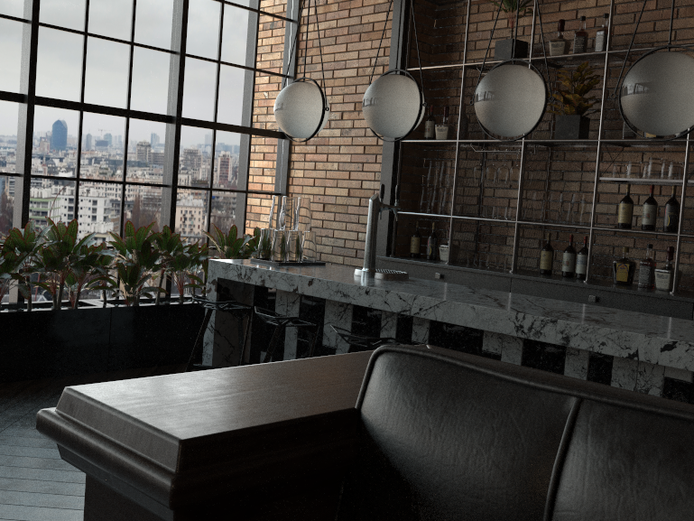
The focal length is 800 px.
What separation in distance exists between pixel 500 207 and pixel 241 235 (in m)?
2.40

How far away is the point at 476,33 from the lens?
20.8 feet

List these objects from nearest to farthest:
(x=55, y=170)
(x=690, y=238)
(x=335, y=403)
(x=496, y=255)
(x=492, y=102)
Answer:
(x=335, y=403) < (x=492, y=102) < (x=690, y=238) < (x=55, y=170) < (x=496, y=255)

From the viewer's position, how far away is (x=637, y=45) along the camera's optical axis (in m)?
5.45

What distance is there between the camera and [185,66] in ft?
21.2

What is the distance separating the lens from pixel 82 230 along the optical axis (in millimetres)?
5957

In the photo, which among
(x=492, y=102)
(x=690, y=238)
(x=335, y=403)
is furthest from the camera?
(x=690, y=238)

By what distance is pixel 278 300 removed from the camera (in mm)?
4766

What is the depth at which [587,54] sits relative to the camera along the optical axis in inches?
209

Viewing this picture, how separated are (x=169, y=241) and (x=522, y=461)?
5636mm

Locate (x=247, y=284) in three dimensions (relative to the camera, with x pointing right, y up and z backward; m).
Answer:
(-0.62, -0.15, -4.97)

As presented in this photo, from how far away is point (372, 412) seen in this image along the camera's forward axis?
0.60m

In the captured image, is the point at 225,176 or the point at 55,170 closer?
the point at 55,170

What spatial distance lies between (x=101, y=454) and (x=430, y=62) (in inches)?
253

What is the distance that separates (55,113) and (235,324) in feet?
7.09

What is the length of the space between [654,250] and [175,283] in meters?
3.68

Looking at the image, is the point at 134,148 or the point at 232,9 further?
the point at 232,9

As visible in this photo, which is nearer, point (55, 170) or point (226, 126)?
point (55, 170)

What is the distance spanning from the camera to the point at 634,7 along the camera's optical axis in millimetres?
5458

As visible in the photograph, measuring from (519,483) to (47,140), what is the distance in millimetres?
5742

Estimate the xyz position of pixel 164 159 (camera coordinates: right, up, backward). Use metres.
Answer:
(-1.47, 0.82, -6.41)

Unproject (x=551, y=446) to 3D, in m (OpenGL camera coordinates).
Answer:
(0.13, -0.12, -0.51)

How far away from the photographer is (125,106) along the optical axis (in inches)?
240
